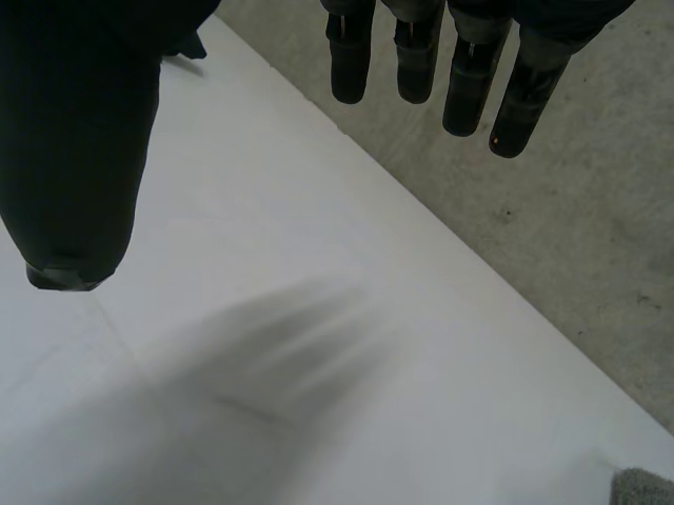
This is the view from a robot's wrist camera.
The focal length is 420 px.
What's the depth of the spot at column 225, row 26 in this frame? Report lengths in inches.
33.1 inches.
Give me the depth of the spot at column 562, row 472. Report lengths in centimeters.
32.9 centimeters.
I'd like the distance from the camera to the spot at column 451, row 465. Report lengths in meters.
0.268 meters.
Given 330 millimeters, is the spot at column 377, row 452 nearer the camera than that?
Yes.
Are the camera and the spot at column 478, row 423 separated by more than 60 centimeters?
No.
